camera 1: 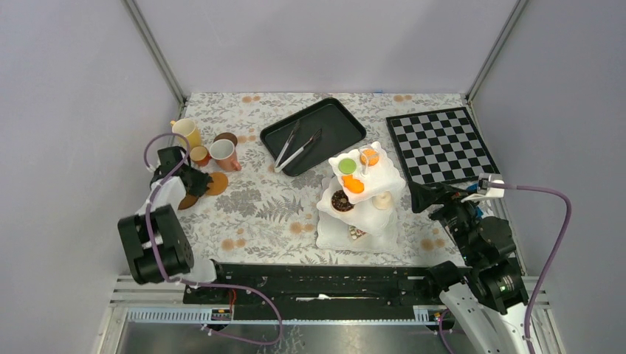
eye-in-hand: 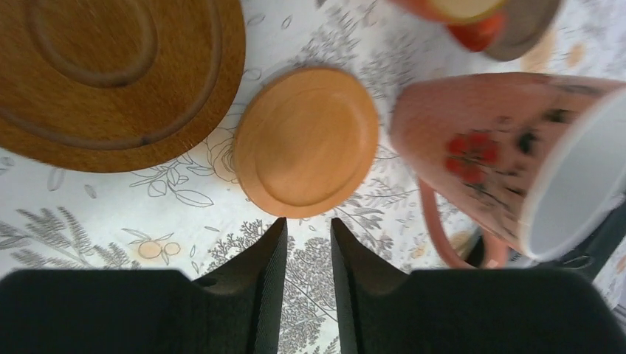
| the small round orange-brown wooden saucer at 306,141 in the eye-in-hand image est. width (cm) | 9.0 |
